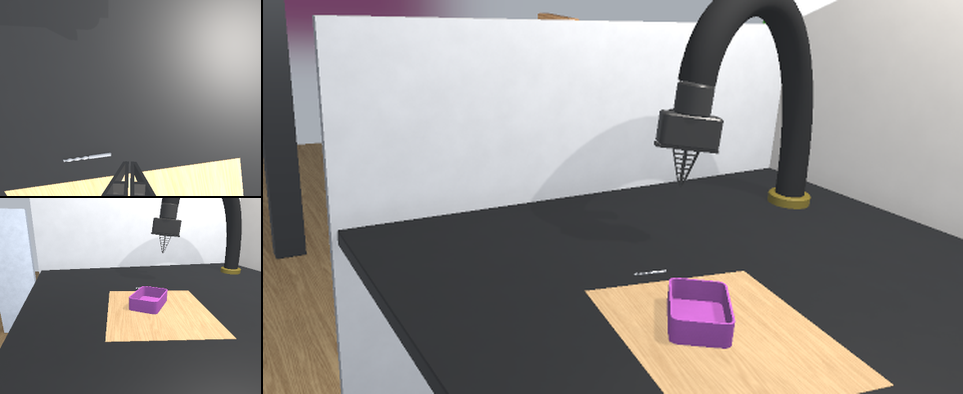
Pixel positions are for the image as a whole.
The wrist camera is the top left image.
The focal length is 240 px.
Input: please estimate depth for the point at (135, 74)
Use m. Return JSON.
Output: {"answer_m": 0.215}
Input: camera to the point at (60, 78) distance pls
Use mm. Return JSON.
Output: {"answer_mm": 223}
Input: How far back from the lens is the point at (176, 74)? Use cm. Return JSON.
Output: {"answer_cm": 21.2}
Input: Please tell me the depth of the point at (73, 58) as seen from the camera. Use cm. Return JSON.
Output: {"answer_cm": 21.4}
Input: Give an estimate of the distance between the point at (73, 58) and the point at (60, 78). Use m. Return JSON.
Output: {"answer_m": 0.024}
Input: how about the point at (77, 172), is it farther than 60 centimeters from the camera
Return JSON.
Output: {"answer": false}
